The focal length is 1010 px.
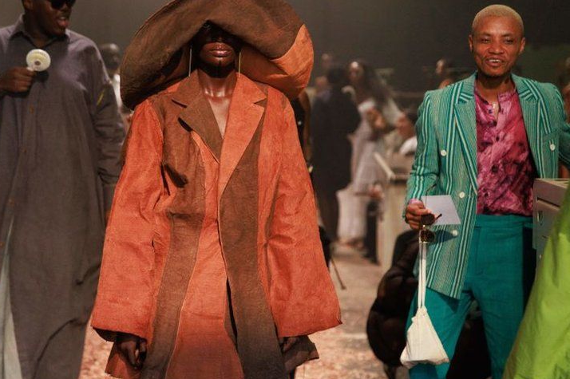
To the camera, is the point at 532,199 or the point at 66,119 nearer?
the point at 532,199

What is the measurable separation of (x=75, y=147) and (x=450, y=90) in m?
1.88

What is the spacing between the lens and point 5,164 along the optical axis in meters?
4.87

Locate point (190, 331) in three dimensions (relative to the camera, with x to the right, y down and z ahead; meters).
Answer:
(-0.31, 0.46, 3.27)

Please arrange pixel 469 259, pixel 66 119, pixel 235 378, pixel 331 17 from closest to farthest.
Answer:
pixel 235 378 < pixel 469 259 < pixel 66 119 < pixel 331 17

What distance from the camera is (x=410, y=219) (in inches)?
162

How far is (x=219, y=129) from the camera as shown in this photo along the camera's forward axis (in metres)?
3.39

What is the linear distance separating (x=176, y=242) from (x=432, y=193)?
1442mm

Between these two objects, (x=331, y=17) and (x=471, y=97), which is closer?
(x=471, y=97)

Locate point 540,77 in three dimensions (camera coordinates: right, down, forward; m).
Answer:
(2.02, -0.88, 7.97)

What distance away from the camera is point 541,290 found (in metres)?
2.73

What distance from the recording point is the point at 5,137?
16.0 ft

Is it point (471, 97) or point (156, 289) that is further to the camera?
point (471, 97)

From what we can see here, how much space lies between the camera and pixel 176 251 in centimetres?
329

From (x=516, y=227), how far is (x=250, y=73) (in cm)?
135

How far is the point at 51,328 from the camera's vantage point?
4931mm

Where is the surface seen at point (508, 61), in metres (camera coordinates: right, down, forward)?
(0.93, -0.53, 4.19)

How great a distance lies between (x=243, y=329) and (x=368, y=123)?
18.5ft

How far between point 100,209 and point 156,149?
5.97 ft

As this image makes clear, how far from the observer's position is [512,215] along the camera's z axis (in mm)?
4144

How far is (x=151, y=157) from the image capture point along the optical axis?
132 inches

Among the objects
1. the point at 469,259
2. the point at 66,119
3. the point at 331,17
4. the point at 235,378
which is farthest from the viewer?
the point at 331,17

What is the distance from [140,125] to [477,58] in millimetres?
1597
